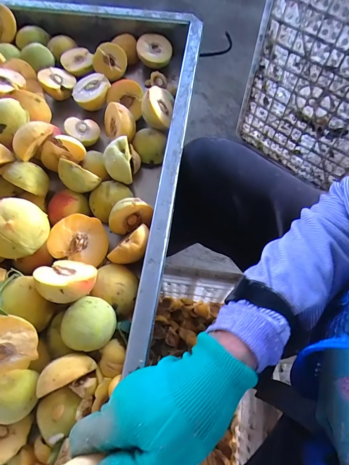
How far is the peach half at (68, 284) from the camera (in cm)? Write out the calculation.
Opposite edges: (32, 276), (96, 276)
Actual size ≈ 7.0 cm
Apparent size = 96 - 32 = 64 px
Focal length ≈ 300 px
Depth = focal length * actual size / apparent size = 300 * 7.0 / 64 = 32.8 cm
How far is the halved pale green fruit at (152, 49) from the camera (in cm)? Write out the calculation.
Opposite edges: (136, 51), (172, 51)
Actual size ≈ 6.2 cm
Apparent size = 172 - 136 = 36 px
Depth = focal length * actual size / apparent size = 300 * 6.2 / 36 = 51.7 cm
